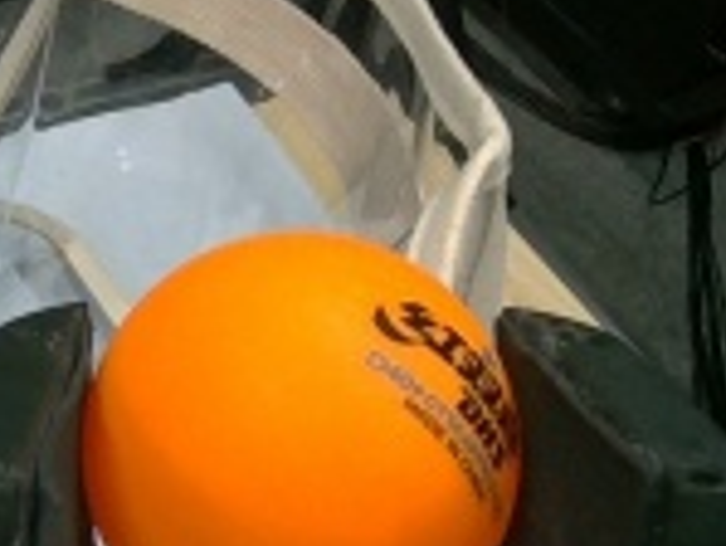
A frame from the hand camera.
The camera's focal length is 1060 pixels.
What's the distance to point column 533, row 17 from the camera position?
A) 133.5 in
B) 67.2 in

B) 67.2 in

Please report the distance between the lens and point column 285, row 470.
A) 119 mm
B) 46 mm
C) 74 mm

C) 74 mm

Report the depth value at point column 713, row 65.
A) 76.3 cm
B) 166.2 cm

B) 166.2 cm

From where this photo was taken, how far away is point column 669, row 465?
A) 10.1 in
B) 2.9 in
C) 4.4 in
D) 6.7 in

B) 2.9 in

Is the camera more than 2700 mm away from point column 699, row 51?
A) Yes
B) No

B) No

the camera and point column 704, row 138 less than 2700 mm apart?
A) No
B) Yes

B) Yes

